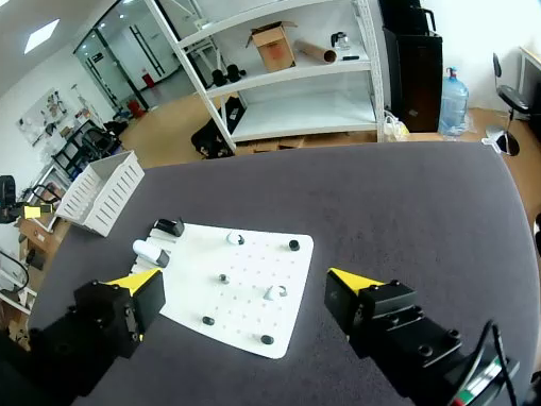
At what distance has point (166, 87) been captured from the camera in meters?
3.503

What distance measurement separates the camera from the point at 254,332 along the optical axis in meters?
0.231

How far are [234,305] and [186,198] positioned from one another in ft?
0.831

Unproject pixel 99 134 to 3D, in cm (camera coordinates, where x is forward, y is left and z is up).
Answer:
(206.7, 207.3, 83.0)

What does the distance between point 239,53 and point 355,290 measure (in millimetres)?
1864

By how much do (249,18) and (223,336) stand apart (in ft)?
4.306

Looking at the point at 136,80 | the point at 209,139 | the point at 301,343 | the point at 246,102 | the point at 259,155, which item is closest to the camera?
the point at 301,343

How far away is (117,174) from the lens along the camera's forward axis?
18.34 inches

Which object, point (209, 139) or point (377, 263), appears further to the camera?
point (209, 139)

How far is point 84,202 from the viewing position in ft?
2.000

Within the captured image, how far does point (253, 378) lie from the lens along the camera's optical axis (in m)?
0.197

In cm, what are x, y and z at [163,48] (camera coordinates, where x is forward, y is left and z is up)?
(279.4, 174.9, 260.5)

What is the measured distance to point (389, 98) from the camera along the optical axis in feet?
4.725

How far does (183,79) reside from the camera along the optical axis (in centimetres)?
336.3

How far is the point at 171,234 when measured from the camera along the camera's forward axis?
0.367 metres

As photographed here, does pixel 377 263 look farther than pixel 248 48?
No

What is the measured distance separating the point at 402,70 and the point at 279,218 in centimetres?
137.8

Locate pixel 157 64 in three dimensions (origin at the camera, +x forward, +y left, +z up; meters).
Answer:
(3.033, 1.934, 2.444)

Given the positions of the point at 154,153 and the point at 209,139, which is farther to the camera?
the point at 154,153

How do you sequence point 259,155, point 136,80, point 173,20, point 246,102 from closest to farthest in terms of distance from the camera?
1. point 259,155
2. point 246,102
3. point 173,20
4. point 136,80

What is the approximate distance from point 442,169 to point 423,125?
4.492ft

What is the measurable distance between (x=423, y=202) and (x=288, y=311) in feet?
0.766

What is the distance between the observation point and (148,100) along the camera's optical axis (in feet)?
12.178
